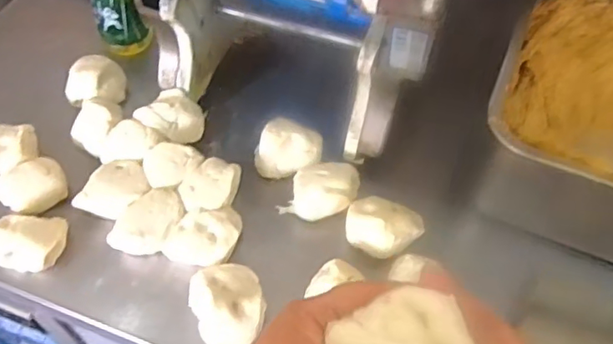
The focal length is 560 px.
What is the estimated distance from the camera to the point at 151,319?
60.6cm

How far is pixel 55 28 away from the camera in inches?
33.24

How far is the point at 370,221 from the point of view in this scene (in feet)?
1.976

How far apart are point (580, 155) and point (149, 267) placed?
0.448 m

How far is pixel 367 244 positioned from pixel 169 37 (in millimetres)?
325

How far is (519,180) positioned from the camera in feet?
1.986

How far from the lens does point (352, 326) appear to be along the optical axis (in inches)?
11.56

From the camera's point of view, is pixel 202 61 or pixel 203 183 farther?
pixel 202 61

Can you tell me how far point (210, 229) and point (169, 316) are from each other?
0.109m

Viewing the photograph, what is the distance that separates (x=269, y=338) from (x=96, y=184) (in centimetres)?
39.0

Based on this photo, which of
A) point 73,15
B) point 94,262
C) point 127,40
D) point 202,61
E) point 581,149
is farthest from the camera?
point 73,15

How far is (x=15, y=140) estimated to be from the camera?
65.0cm

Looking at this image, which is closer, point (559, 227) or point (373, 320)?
point (373, 320)

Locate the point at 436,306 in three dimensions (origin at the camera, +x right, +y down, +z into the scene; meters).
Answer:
(0.067, 0.069, 0.290)

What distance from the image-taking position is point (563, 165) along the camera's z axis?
53.1 centimetres

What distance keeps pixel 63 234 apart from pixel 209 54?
0.275 meters

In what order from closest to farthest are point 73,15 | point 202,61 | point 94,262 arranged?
point 94,262 < point 202,61 < point 73,15

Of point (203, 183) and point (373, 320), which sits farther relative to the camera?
point (203, 183)

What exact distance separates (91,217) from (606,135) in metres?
0.525

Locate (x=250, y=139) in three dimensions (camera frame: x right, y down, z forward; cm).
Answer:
(-7.2, -4.2, 71.5)

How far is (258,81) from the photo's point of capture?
2.622ft

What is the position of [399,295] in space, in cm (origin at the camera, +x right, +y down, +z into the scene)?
(4.9, 6.5, 29.4)

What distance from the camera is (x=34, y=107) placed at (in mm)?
793
